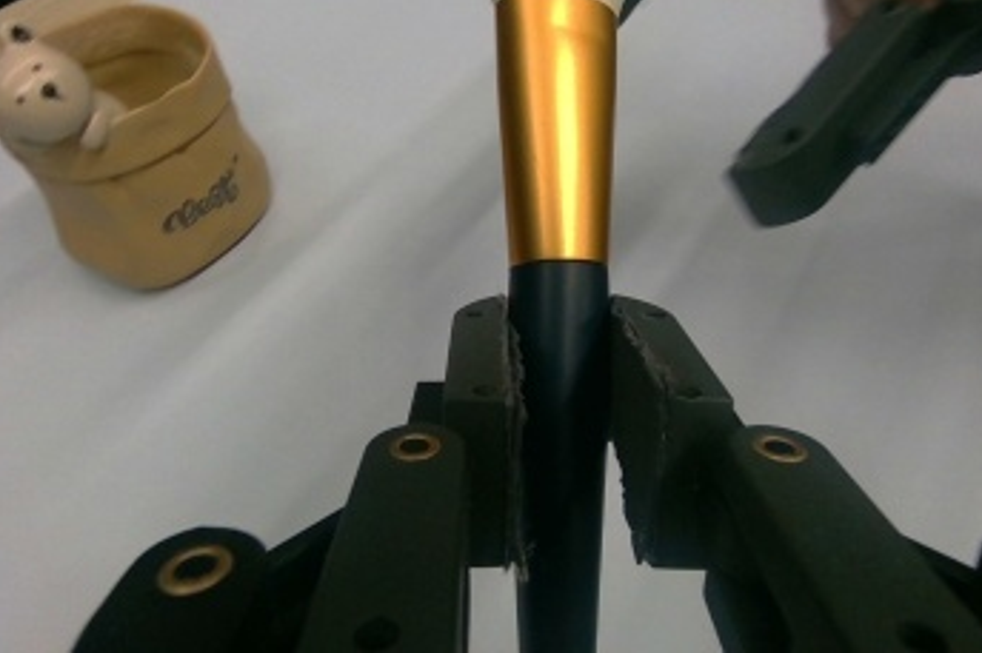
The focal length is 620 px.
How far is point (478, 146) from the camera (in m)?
0.311
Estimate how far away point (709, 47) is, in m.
0.364
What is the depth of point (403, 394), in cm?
23.6
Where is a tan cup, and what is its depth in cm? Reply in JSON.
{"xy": [158, 198], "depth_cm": 22.5}
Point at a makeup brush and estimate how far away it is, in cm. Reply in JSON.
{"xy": [558, 4], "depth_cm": 9.2}
